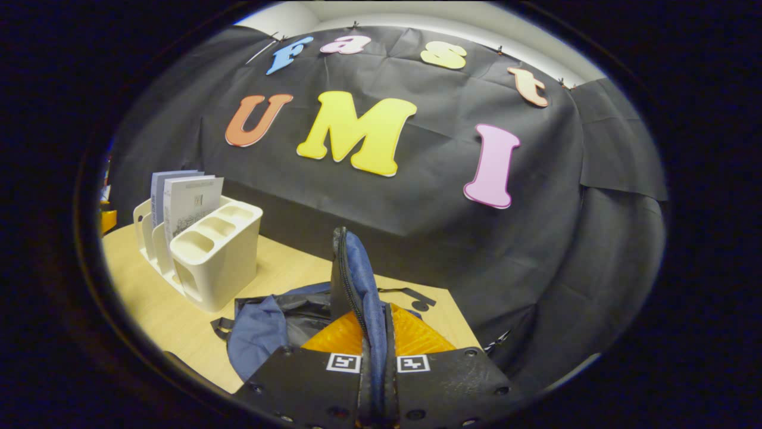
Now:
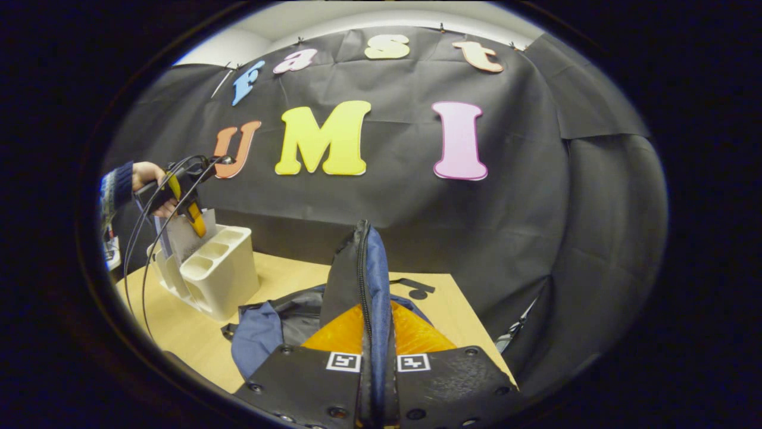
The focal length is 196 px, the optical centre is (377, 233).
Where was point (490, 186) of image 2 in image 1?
[507, 215]
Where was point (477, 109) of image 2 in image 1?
[516, 140]
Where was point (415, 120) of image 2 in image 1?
[455, 135]
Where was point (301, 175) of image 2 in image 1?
[325, 162]
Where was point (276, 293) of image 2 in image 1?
[275, 286]
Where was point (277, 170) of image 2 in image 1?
[299, 151]
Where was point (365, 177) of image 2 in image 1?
[394, 180]
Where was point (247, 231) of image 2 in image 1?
[258, 212]
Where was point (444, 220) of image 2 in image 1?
[459, 238]
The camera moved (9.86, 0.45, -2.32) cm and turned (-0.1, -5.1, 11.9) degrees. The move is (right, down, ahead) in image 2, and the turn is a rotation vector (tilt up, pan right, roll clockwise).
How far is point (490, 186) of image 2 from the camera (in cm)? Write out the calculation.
In image 1: (507, 215)
Lens distortion: too large to triangulate
Depth ≈ 51.8 cm
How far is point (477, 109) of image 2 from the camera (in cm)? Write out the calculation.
In image 1: (516, 140)
Lens distortion: too large to triangulate
Depth ≈ 44.2 cm
